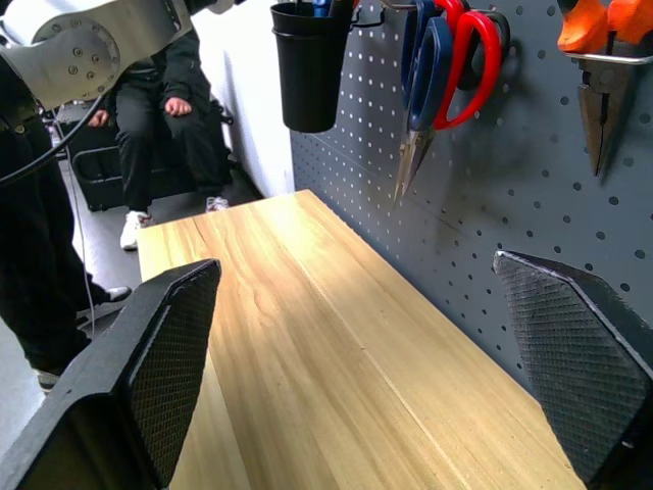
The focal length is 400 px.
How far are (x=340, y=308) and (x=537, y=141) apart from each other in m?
0.260

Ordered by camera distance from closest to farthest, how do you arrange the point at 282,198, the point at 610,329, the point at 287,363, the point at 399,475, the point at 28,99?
the point at 610,329
the point at 28,99
the point at 399,475
the point at 287,363
the point at 282,198

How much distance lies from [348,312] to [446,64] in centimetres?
27.4

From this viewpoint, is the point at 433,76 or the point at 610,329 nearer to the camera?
the point at 610,329

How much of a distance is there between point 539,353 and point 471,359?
325mm

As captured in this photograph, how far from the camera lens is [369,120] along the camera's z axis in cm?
49.9

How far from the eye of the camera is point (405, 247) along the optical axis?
51.1 cm

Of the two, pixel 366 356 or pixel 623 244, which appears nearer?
pixel 623 244

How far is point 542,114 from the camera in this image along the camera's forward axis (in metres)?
0.275

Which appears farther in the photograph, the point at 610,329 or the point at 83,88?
the point at 83,88

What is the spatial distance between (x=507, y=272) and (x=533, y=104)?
0.762 feet

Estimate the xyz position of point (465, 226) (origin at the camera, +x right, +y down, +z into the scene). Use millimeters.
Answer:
(141, -17, 394)

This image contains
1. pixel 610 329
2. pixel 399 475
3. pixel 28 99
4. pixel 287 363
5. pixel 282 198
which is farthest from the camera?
pixel 282 198

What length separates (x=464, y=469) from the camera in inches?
11.61

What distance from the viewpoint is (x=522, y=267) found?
91 millimetres

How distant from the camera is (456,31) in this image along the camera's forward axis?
266 mm

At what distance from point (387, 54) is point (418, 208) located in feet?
0.557

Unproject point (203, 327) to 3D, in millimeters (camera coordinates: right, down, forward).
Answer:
(-26, 18, 88)

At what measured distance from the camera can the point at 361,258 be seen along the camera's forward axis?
53.5cm

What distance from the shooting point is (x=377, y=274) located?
50.4cm

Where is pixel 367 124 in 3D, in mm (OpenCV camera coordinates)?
(58, -151, 507)

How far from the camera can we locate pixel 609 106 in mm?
223

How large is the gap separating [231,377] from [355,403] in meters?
0.121
